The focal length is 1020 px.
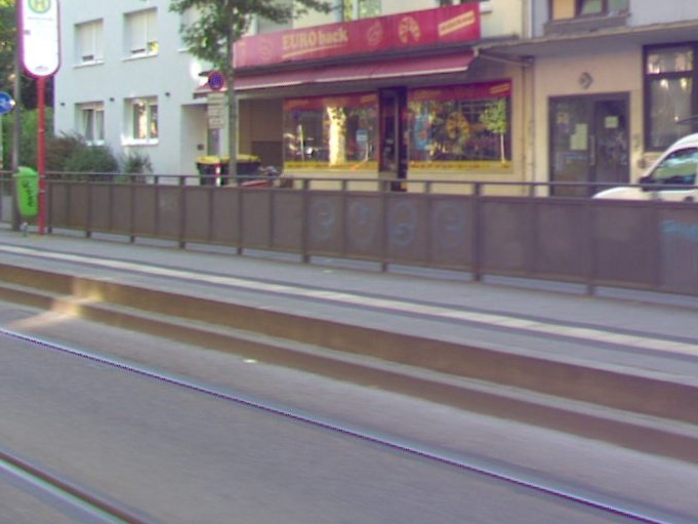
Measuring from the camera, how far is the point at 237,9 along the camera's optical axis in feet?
79.1

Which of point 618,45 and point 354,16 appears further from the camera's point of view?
point 354,16

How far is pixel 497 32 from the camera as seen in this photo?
2216cm

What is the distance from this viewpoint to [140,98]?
3549cm

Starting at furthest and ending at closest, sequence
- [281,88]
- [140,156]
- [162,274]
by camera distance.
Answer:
[140,156] → [281,88] → [162,274]

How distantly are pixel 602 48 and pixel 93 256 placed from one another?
1074cm

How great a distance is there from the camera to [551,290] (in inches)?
353

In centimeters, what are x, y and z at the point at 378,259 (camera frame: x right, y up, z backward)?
(33, 2, -1091)

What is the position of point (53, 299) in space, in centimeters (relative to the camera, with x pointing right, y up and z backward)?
(-274, -31, -1080)

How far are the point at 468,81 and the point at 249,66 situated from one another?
26.5 ft

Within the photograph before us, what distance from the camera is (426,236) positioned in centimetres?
1027

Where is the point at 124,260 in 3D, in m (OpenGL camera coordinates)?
(-2.55, 0.05, -13.02)

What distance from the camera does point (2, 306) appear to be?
37.5 ft

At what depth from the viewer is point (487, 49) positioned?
793 inches

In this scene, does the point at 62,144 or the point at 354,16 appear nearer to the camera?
the point at 354,16

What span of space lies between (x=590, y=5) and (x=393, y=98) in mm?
9480

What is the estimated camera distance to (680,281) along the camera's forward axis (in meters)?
7.83

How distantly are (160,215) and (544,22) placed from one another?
10082mm

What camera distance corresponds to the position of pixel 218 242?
13.5 metres

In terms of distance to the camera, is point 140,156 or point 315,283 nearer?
point 315,283

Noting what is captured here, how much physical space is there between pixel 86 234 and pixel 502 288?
8955mm

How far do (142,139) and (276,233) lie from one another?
1074 inches

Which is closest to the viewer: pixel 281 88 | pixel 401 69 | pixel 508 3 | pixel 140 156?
pixel 508 3
